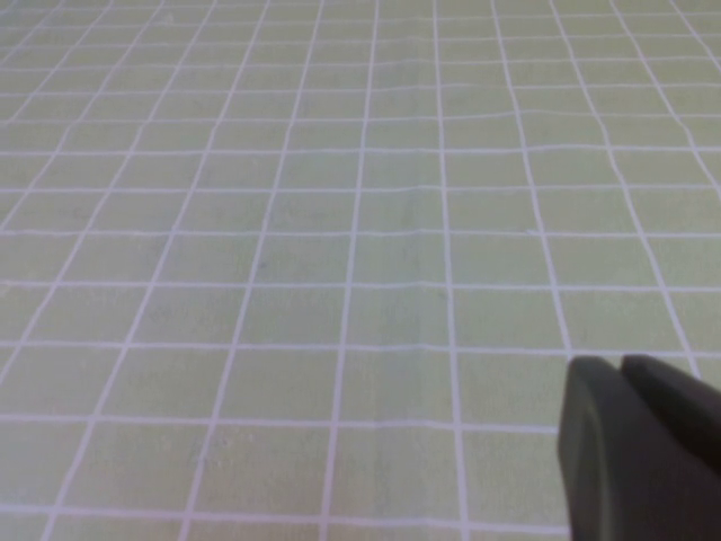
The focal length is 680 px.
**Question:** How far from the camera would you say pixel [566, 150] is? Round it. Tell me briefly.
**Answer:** From the viewpoint of this photo, pixel [566, 150] is 42 cm away.

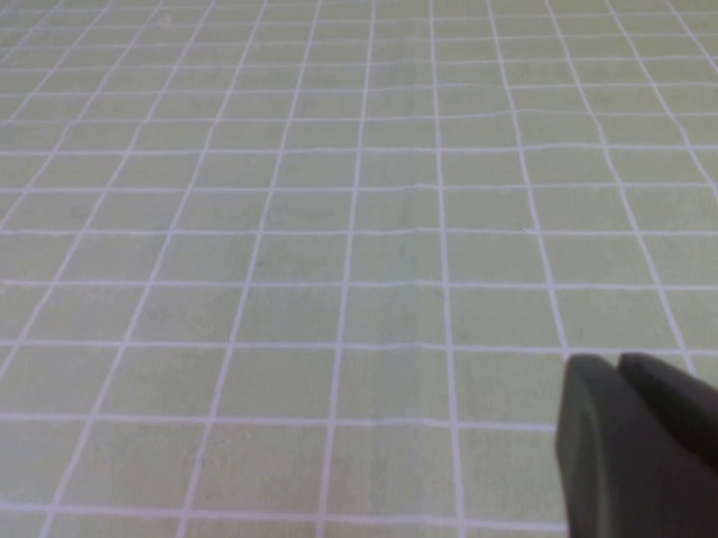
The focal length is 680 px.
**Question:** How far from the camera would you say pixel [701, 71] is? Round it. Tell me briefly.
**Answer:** From the viewpoint of this photo, pixel [701, 71] is 49 cm away.

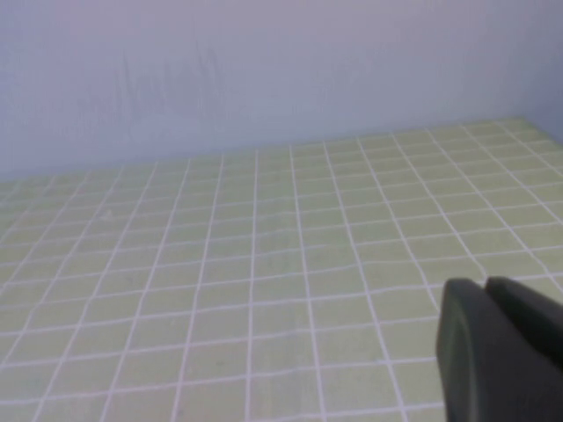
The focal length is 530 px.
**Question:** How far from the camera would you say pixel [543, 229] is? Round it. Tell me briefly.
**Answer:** From the viewpoint of this photo, pixel [543, 229] is 51 cm away.

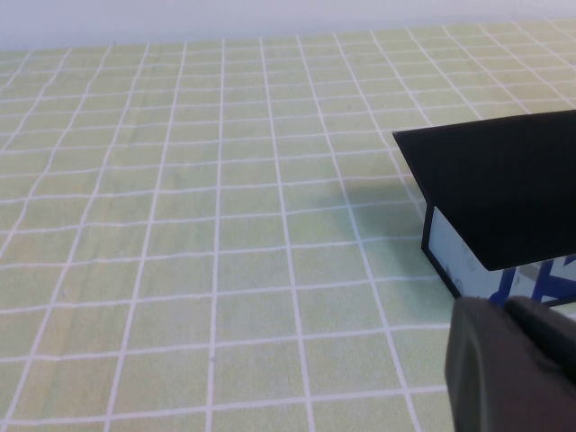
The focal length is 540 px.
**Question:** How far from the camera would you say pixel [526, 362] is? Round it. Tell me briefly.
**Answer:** From the viewpoint of this photo, pixel [526, 362] is 8 cm away.

